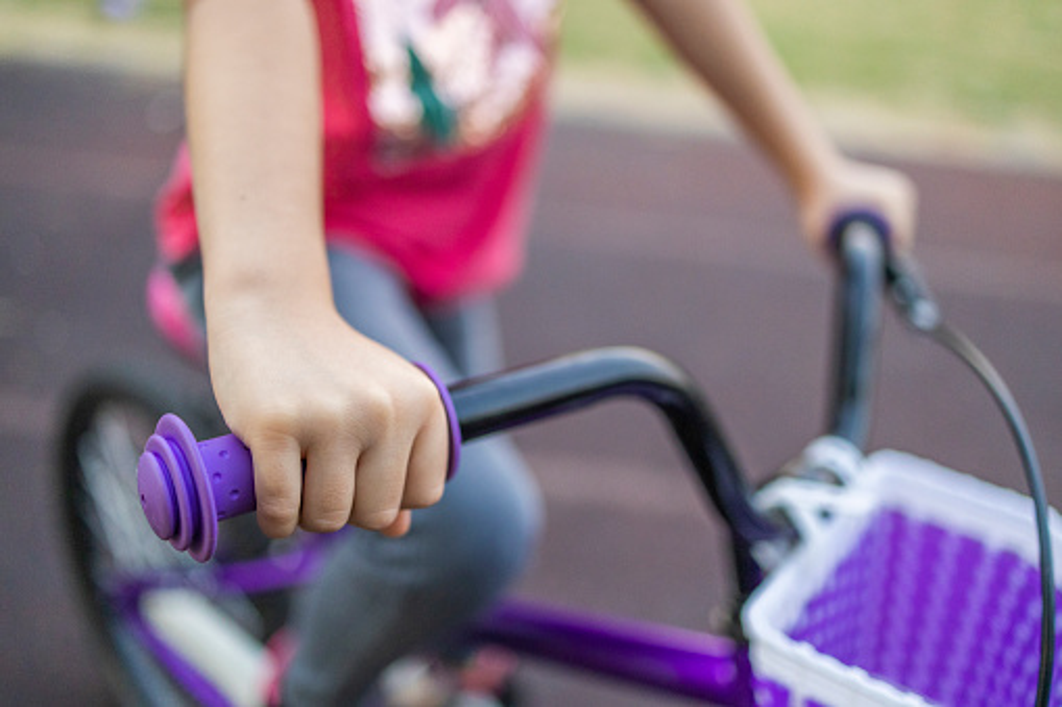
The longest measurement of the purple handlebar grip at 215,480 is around 105 mm.
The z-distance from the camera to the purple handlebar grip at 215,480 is 521 mm.
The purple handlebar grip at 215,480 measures 46 mm across.
